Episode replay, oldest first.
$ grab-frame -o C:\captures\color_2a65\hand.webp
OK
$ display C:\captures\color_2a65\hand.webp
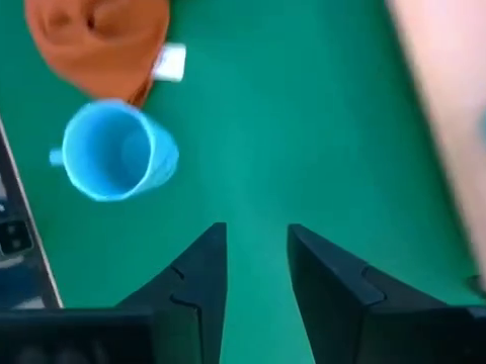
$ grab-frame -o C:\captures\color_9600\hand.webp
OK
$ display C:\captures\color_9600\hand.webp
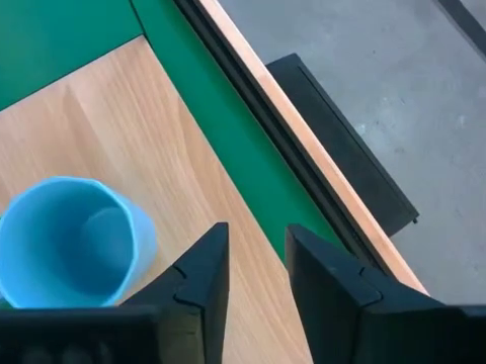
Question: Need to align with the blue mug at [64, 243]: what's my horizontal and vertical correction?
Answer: left: 147mm; down: 80mm

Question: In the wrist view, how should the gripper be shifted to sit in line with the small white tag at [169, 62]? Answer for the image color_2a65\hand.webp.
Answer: left: 89mm; up: 54mm

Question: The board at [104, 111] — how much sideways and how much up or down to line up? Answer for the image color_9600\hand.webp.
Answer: left: 133mm; up: 11mm

